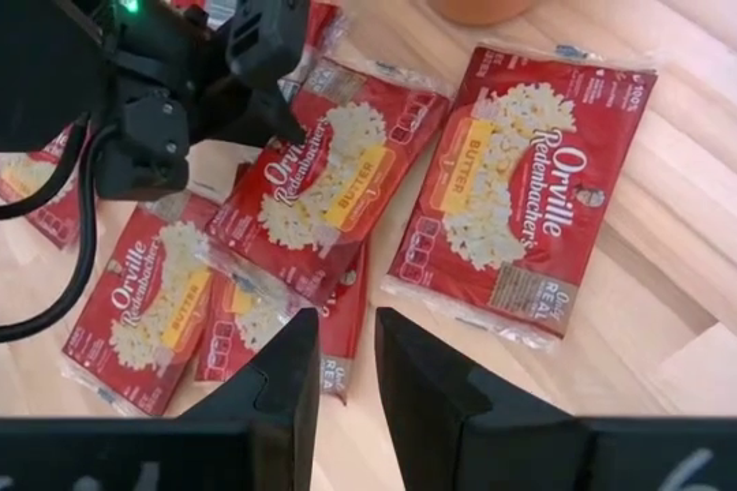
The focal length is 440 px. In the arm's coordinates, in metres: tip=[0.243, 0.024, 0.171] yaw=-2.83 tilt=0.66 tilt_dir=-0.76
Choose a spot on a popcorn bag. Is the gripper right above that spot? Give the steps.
Popcorn bag: at (541, 127)
Going straight down, the gripper lands at: (429, 336)
Offset right in the image ≈ 0.073 m
Offset up in the image ≈ 0.122 m
Image right, in the arm's axes = (cos(yaw), sin(yaw)) = (cos(-2.83), sin(-2.83)) = (-0.952, -0.307)
Image up, in the arm's axes = (-sin(yaw), cos(yaw)) = (0.307, -0.952)
Move = offset right × image right + offset up × image up = 0.073 × (-0.952, -0.307) + 0.122 × (0.307, -0.952) = (-0.032, -0.139) m
New position = tip + move = (0.243, 0.024) + (-0.032, -0.139) = (0.211, -0.115) m
Distance to move = √((-0.032)² + (-0.139)²) = 0.143 m
Lined up (within 0.02 m)? 0.143 ≥ 0.02, so no
